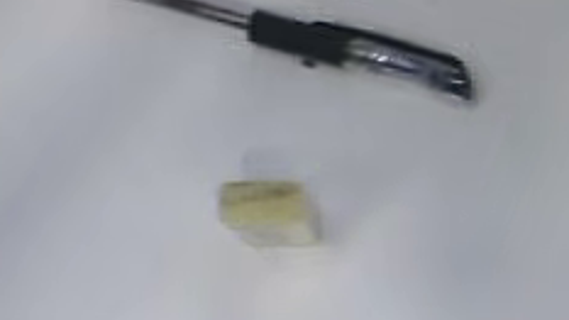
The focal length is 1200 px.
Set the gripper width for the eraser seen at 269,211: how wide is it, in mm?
26 millimetres

